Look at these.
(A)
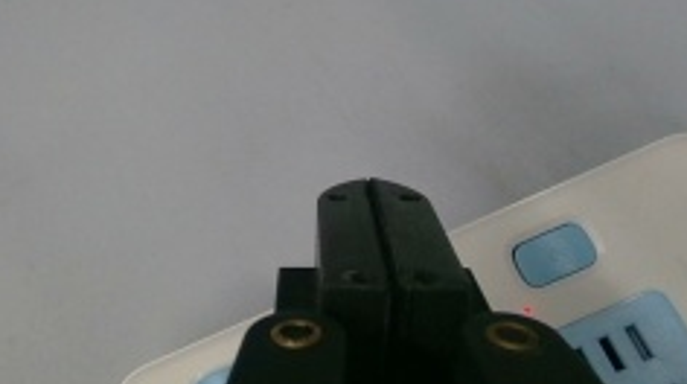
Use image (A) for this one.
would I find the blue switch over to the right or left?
right

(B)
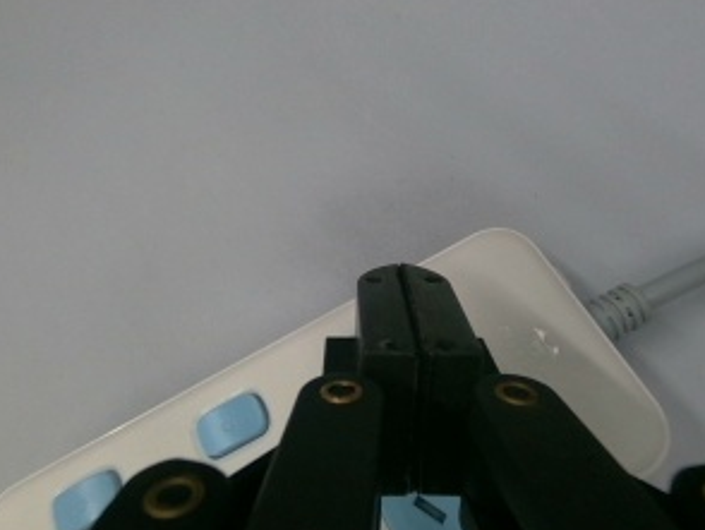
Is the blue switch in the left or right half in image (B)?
left

